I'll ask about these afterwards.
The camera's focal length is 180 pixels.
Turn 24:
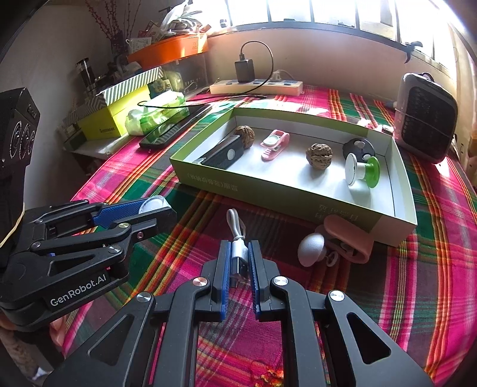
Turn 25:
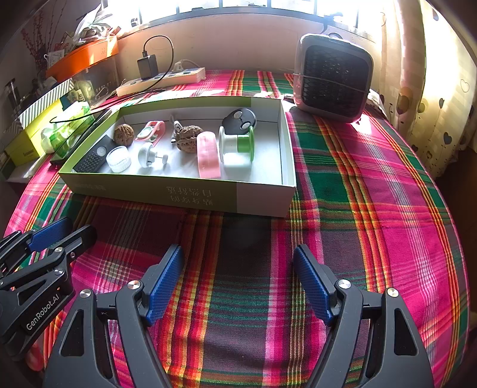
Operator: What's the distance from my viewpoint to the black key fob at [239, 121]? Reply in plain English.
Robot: The camera is 190 mm from the black key fob at [239, 121].
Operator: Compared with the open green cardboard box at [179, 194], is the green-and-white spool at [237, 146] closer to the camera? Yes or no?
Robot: No
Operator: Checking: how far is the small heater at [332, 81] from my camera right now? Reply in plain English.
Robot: I'd estimate 188 mm.
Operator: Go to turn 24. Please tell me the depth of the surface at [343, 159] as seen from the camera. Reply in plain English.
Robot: Depth: 196 mm.
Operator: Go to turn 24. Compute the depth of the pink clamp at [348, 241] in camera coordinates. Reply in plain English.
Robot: The depth is 109 mm.
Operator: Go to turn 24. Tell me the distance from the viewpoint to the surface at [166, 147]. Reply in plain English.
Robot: It's about 281 mm away.
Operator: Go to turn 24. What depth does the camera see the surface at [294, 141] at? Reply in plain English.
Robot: Somewhere near 232 mm.
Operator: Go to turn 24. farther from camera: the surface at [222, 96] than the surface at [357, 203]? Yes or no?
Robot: Yes
